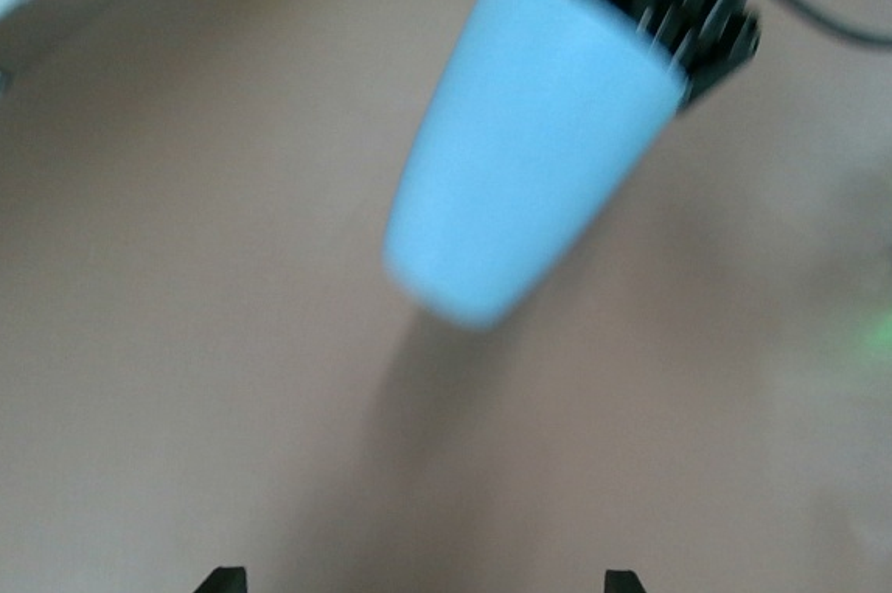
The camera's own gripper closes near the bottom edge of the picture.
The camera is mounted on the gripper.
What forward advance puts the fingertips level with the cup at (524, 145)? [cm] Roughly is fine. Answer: approx. 7 centimeters
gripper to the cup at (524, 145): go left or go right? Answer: right
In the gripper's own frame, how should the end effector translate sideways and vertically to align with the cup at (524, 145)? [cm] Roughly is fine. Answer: right: 3 centimeters; up: 13 centimeters
